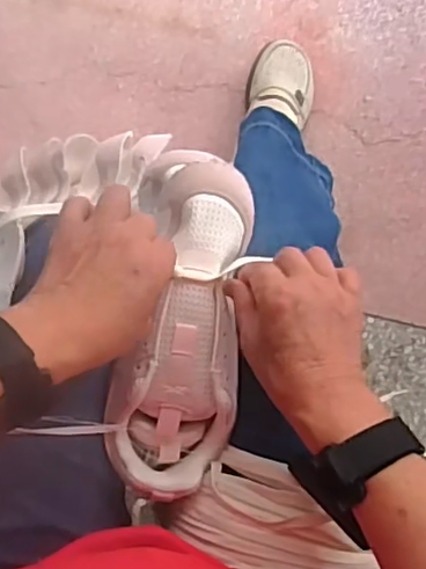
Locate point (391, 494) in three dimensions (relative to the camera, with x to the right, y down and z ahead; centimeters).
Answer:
(9.7, 11.5, 37.4)

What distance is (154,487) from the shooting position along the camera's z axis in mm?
477

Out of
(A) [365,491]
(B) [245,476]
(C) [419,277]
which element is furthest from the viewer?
(C) [419,277]

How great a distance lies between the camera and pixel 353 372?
0.424 metres

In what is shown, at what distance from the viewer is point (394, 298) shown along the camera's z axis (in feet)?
3.156

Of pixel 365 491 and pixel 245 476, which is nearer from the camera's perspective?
pixel 365 491

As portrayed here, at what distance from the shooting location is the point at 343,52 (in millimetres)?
1004

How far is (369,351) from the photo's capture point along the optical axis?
950mm

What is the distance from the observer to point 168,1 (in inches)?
38.90

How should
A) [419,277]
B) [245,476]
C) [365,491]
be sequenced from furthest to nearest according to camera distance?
1. [419,277]
2. [245,476]
3. [365,491]

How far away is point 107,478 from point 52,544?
0.068 m

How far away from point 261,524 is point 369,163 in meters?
0.637

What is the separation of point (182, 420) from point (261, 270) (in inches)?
4.76

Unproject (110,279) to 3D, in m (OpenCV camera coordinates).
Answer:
(-0.060, -0.002, 0.398)

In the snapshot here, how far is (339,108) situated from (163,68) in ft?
0.825

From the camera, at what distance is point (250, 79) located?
958 mm

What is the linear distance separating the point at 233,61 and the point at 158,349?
627 millimetres

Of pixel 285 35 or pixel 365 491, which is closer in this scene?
pixel 365 491

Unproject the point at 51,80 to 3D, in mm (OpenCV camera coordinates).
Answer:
(-221, -276, 952)

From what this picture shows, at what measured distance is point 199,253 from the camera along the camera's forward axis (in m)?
0.481

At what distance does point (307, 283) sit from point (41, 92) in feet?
2.109

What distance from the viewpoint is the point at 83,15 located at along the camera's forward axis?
972mm
